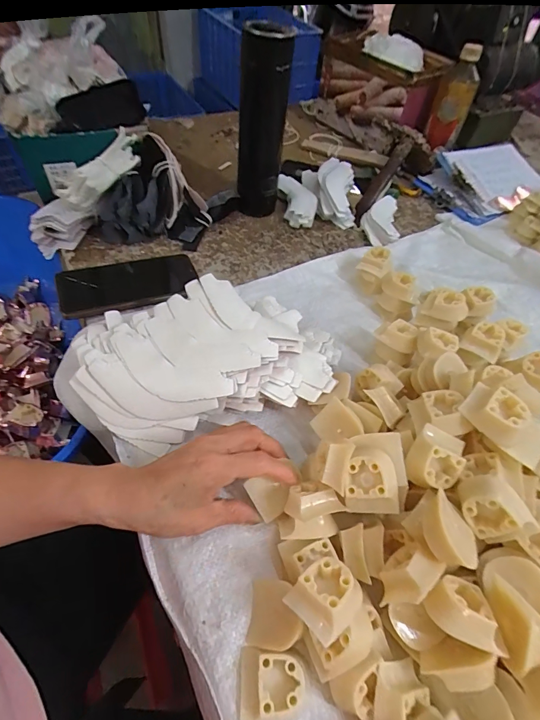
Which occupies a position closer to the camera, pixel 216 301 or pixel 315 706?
pixel 315 706

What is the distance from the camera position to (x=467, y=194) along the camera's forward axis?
2.176 feet

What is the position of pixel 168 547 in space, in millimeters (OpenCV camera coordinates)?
(-80, 148, 288)

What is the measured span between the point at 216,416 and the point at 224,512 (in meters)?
0.095

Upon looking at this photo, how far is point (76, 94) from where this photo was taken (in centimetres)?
51.6

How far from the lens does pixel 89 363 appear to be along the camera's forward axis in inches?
13.10

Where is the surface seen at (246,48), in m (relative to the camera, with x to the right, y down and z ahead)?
(-0.030, -0.400, 0.470)

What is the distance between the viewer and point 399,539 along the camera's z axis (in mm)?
276

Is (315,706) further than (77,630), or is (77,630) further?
(77,630)

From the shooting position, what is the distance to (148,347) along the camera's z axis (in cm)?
34.3

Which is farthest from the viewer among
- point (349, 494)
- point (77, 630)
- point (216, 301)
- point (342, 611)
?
point (77, 630)

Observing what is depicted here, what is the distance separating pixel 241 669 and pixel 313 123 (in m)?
0.971

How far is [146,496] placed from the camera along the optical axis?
10.12 inches

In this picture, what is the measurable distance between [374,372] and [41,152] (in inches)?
20.39

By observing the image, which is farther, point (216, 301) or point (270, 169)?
point (270, 169)

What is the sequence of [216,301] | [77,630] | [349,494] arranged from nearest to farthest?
[349,494], [216,301], [77,630]

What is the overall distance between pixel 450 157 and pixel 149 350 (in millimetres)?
689

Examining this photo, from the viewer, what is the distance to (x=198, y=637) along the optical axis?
0.840 ft

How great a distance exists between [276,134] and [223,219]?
145mm

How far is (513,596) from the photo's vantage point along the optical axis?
23.0 centimetres

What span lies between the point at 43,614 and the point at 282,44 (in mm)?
726

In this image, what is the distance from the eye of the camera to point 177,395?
0.326 m

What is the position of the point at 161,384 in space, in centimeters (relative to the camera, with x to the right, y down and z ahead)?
(-9.8, 2.2, 32.8)
